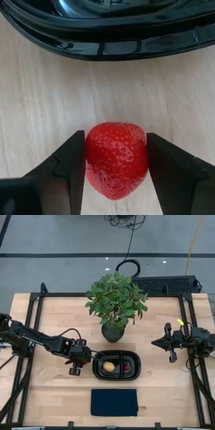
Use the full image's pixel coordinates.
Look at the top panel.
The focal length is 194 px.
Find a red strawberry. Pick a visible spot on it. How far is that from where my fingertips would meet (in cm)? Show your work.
Where the fingertips would meet: at (121, 143), depth ≈ 11.0 cm
Red strawberry: at (116, 157), depth ≈ 8.8 cm
Forward = object depth - fingertip depth = 8.8 - 11.0 = -2.2 cm
Right of the fingertips ≈ -0.4 cm
Down from the fingertips ≈ 0.3 cm
Total distance = √(forward² + right² + down²) = √((-2.2)² + (-0.4)² + 0.3²) = 2.3 cm
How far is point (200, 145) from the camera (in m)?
0.12
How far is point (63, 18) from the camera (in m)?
0.08
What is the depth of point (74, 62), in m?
0.13
